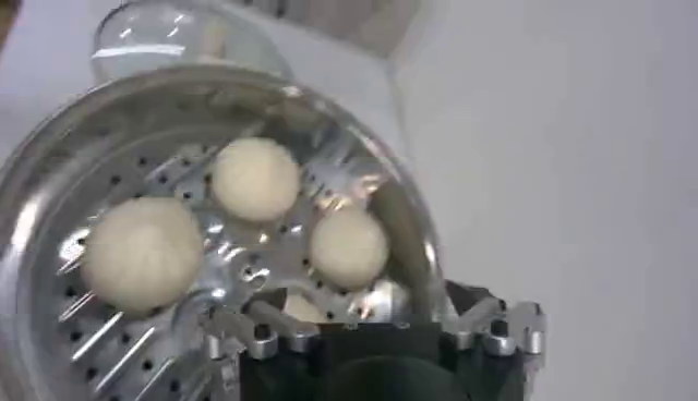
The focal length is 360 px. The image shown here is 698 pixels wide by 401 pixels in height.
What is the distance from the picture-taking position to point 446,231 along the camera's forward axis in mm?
590

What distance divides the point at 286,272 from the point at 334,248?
1.83 inches

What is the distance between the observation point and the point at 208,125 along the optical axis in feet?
1.07

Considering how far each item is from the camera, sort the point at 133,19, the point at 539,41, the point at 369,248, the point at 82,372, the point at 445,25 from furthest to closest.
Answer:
the point at 445,25
the point at 133,19
the point at 539,41
the point at 369,248
the point at 82,372

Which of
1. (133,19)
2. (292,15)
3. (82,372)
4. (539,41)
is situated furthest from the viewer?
(292,15)

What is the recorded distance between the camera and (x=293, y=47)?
2.247 ft

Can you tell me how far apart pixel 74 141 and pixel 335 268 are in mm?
205

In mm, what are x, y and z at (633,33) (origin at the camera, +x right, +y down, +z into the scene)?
(309, -189, 385)

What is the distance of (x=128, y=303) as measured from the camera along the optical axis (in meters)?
0.23

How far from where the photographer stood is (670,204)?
33.7 cm

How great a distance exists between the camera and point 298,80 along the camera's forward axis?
0.65m

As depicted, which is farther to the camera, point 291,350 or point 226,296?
point 226,296

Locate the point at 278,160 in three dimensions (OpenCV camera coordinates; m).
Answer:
(-0.061, -0.037, 0.298)

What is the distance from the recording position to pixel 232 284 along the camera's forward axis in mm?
282

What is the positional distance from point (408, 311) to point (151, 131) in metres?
0.27

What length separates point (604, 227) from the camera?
383mm

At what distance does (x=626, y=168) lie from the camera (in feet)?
1.23

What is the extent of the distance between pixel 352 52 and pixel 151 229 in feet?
2.16

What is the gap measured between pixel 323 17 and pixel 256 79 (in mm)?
1014

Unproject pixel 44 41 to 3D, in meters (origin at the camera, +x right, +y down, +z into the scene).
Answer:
(-0.400, -0.213, 0.457)

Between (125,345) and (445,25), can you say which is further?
(445,25)

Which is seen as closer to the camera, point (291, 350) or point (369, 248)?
point (291, 350)

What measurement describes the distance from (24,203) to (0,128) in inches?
11.53
